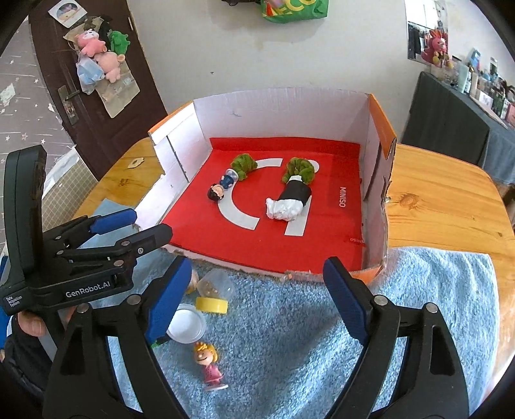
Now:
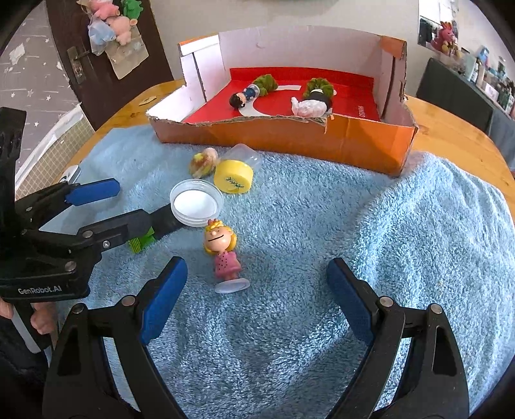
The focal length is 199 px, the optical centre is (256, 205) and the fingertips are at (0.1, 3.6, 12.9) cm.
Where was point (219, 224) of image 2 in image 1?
[204, 347]
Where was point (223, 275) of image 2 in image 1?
[209, 381]
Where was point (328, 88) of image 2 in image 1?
[308, 171]
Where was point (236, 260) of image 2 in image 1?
[218, 371]
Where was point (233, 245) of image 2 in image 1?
[215, 360]
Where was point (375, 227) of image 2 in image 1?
[324, 353]
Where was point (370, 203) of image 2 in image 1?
[325, 331]
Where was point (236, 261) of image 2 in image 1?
[218, 372]
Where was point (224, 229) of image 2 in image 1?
[208, 352]
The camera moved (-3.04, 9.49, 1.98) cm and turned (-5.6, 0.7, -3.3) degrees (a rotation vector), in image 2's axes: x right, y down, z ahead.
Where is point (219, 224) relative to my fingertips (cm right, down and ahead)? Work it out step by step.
In image 1: (204, 347)
Lens distortion: too large to triangulate
Depth by eye ~ 12.9 cm
Right of the camera = (x - centre x) * depth / focal length = (219 - 256) * 12.9 / 199 = -2.4 cm
Down from the camera = (y - centre y) * depth / focal length = (224 - 205) * 12.9 / 199 = 1.2 cm
Offset = (right, down, depth) - fingertips = (-2.4, 1.2, 12.9) - (0.1, 3.6, 12.9) = (-2.5, -2.4, 0.0) cm
Is that point where the fingertips would close? no
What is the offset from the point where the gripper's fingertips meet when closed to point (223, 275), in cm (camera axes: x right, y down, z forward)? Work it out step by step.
In image 1: (209, 381)
Lens distortion: too large to triangulate
Depth by eye ~ 11.1 cm
Right of the camera ~ -1.9 cm
Down from the camera ~ 4.1 cm
Offset = (right, down, depth) - fingertips = (-1.9, 4.1, 11.1) - (0.1, 3.6, 12.9) = (-2.0, 0.5, -1.8) cm
Is that point where the fingertips would close? maybe
